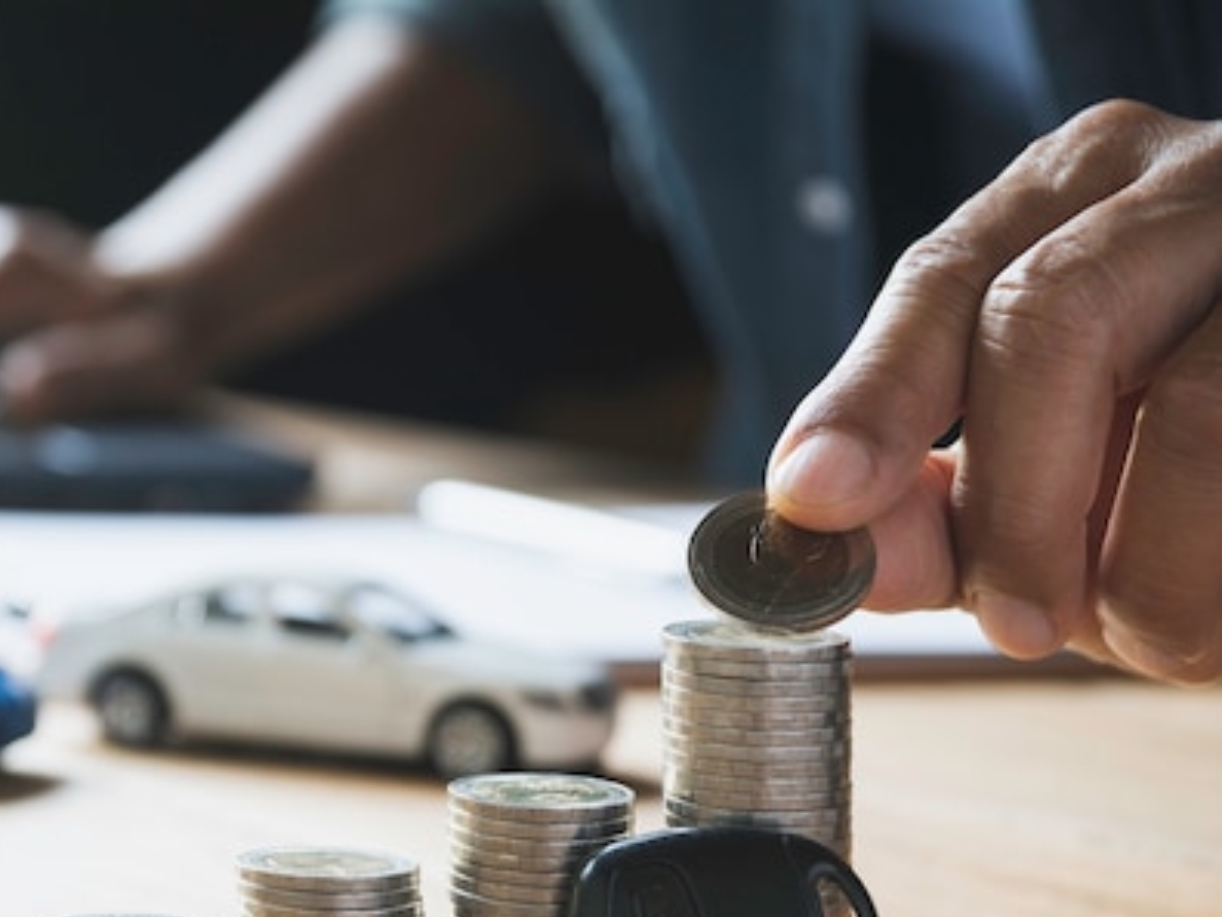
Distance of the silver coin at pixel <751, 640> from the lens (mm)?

517 mm

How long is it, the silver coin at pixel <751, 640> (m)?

0.025 m

